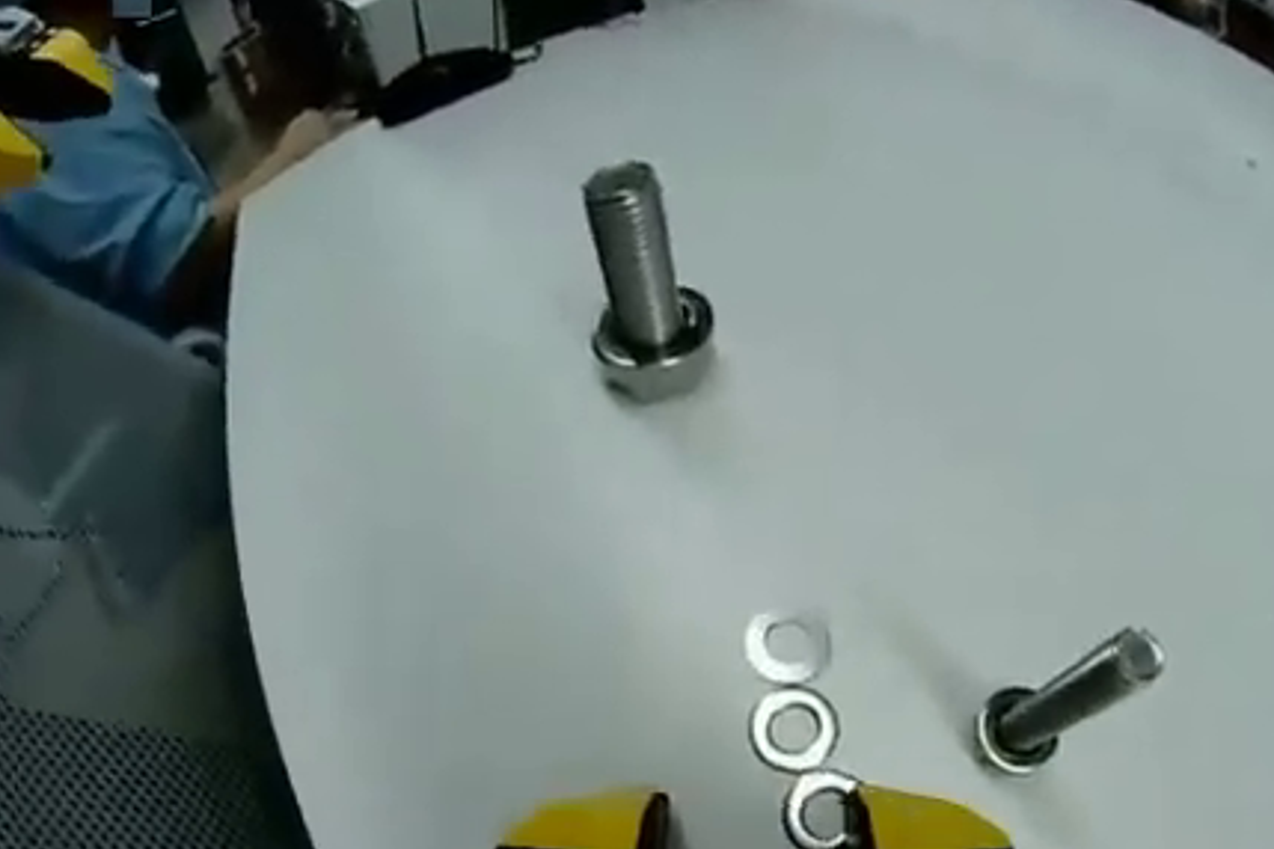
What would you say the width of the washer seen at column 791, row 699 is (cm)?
~1.9 centimeters
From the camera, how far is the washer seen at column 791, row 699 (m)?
~0.136 meters
